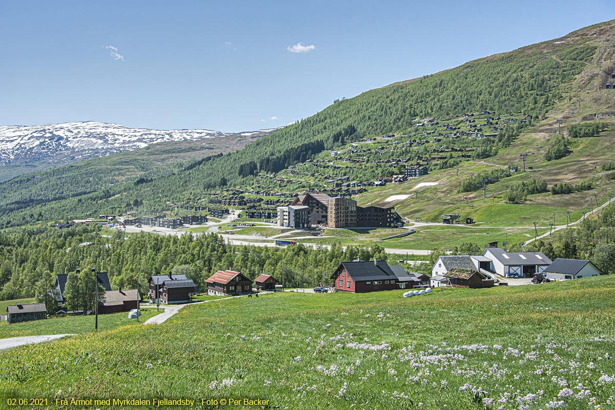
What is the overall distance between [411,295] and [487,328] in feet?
110

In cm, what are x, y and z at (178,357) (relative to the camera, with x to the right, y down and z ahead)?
(-580, 684, 1966)

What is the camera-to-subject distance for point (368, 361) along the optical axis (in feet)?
60.4

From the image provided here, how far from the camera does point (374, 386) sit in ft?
48.4

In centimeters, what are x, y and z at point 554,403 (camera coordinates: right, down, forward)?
(689, 555, 1224)

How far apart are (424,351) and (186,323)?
22459 millimetres

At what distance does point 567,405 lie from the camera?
485 inches

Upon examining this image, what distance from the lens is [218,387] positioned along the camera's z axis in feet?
47.3

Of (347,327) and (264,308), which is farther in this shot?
(264,308)

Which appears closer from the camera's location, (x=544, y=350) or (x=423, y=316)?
(x=544, y=350)

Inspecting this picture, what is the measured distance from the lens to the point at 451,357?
715 inches

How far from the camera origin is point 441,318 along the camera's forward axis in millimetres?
30938

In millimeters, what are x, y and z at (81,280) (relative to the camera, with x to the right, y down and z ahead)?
(-40529, 13479, 78688)

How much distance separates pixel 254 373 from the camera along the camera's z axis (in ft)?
54.5

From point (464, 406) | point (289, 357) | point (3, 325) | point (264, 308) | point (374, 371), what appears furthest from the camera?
point (3, 325)

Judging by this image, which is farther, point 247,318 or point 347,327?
point 247,318

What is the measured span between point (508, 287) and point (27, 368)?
59.5 metres

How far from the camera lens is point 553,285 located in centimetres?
5472

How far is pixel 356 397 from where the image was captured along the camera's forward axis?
45.2 feet

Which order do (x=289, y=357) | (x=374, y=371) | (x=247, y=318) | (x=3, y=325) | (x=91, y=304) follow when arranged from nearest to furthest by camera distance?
(x=374, y=371) → (x=289, y=357) → (x=247, y=318) → (x=3, y=325) → (x=91, y=304)

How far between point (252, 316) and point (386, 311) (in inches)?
495

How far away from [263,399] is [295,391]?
1289mm

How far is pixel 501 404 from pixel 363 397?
13.2ft
